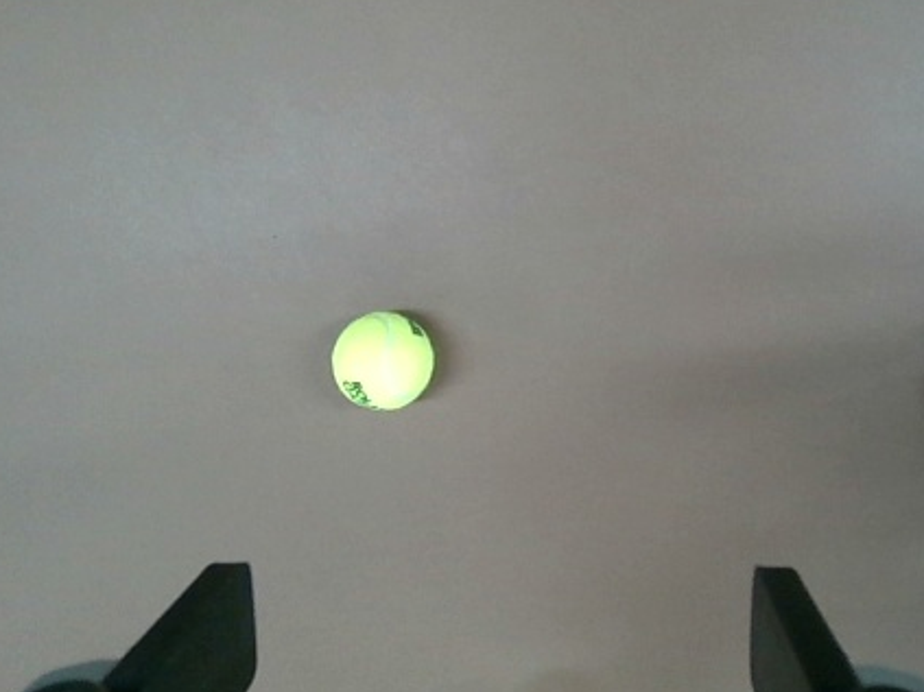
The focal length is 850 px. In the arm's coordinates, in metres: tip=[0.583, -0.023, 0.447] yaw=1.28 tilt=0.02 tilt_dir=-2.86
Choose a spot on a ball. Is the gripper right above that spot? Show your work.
Ball: at (381, 361)
Where the gripper would land: (550, 339)
Offset right in the image ≈ -0.114 m
Offset up in the image ≈ -0.008 m
Image right, in the arm's axes = (cos(yaw), sin(yaw)) = (cos(1.28), sin(1.28)) = (0.287, 0.958)
Image up, in the arm's axes = (-sin(yaw), cos(yaw)) = (-0.958, 0.287)
Move = offset right × image right + offset up × image up = -0.114 × (0.287, 0.958) + (-0.008) × (-0.958, 0.287) = (-0.025, -0.112) m
New position = tip + move = (0.583, -0.023) + (-0.025, -0.112) = (0.558, -0.135) m
Distance to move = √((-0.025)² + (-0.112)²) = 0.115 m
Lined up (within 0.02 m)? 0.115 ≥ 0.02, so no
